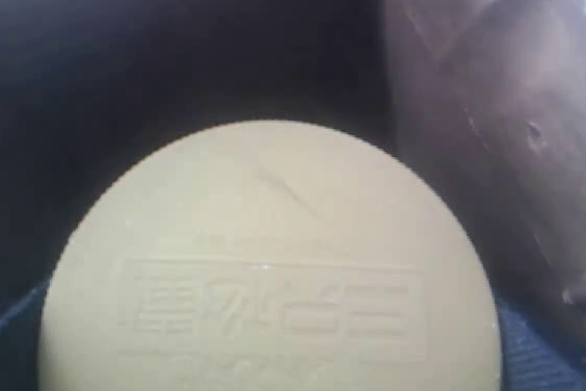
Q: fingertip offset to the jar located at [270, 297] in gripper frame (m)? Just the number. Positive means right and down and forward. 0.000, -0.028, -0.035
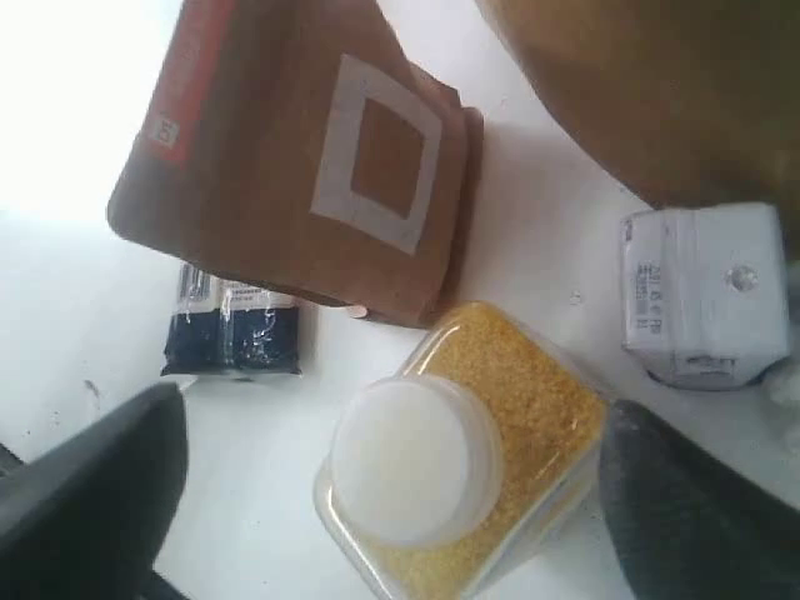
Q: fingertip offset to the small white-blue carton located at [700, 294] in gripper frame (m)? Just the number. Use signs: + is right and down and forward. 0.086, -0.005, 0.058
